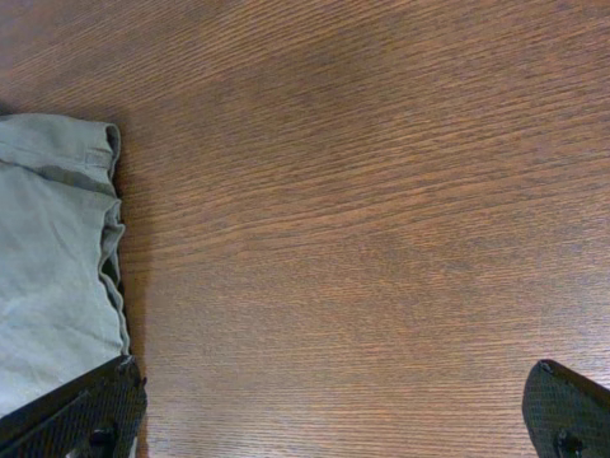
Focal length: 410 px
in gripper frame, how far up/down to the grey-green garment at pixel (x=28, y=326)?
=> Down 13.3cm
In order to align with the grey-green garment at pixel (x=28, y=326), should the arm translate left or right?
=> Left
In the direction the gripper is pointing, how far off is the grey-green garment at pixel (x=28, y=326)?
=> 18.7cm
